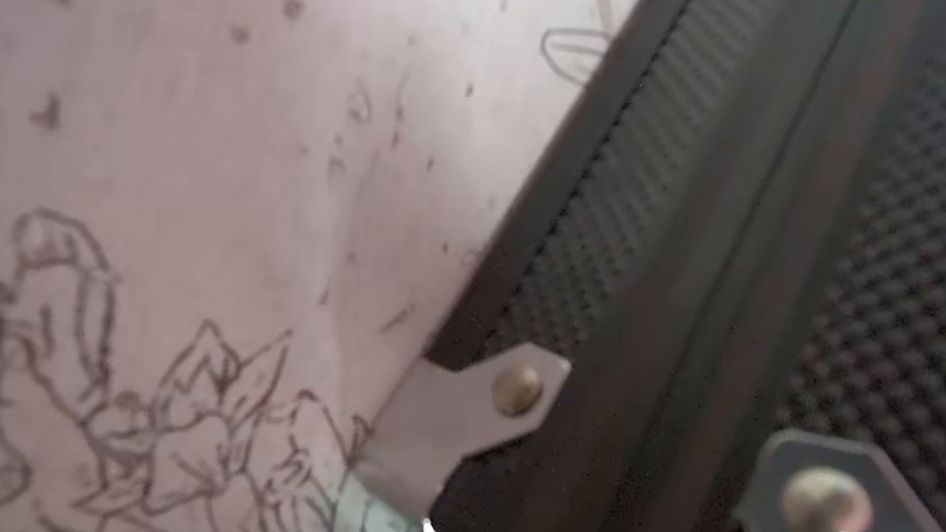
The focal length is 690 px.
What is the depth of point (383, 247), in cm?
7.8
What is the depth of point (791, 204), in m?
0.073
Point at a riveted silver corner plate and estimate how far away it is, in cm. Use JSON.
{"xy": [487, 407], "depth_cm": 7.6}
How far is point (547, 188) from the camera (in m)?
0.090
